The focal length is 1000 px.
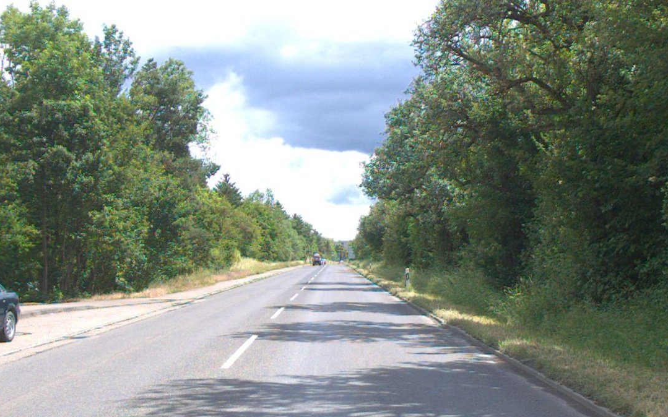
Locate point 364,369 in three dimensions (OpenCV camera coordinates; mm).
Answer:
(437, 2142, 13893)

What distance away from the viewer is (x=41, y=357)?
1723 centimetres

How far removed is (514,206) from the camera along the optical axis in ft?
103

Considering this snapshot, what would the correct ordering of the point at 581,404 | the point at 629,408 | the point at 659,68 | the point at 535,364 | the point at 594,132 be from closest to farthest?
the point at 629,408 → the point at 581,404 → the point at 659,68 → the point at 535,364 → the point at 594,132

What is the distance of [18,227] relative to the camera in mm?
49465

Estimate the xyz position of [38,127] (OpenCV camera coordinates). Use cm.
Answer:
(-1223, -317, 4184)

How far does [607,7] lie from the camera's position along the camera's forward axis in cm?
1242

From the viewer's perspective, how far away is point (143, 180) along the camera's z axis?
4680 centimetres

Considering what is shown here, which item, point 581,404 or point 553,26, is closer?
point 581,404

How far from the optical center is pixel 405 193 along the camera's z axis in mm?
53447

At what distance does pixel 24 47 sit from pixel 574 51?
3150 centimetres

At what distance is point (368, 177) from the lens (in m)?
64.1

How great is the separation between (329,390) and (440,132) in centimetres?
2174

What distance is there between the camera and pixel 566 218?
26.3m

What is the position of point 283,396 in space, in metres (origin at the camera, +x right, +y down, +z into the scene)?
(-0.57, 2.02, 11.18)

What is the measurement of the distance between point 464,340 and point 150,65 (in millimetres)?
41428

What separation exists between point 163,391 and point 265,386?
4.05 feet

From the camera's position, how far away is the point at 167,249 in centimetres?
5234

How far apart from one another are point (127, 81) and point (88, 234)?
7.56 meters

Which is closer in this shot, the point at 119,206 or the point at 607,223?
the point at 607,223

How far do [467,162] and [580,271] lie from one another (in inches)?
450

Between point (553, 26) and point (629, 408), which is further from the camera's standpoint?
point (553, 26)

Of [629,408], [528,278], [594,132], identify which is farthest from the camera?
[528,278]
